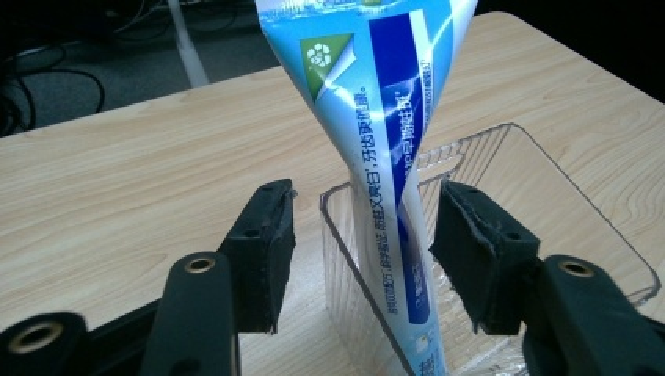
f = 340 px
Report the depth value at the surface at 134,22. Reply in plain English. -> From where the picture was taken, the surface at 134,22 is about 149.9 centimeters away.
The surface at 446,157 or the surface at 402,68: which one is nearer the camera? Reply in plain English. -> Depth-wise, of the surface at 446,157 and the surface at 402,68, the nearer is the surface at 402,68.
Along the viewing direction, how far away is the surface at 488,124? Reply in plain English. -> Along the camera's viewing axis, the surface at 488,124 is 34.0 centimeters out.
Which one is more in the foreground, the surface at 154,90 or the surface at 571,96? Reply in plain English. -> Out of the surface at 154,90 and the surface at 571,96, closest to the camera is the surface at 571,96.
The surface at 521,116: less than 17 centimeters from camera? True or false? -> False.
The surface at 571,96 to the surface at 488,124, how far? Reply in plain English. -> The surface at 571,96 and the surface at 488,124 sit about 12.3 centimeters from each other.
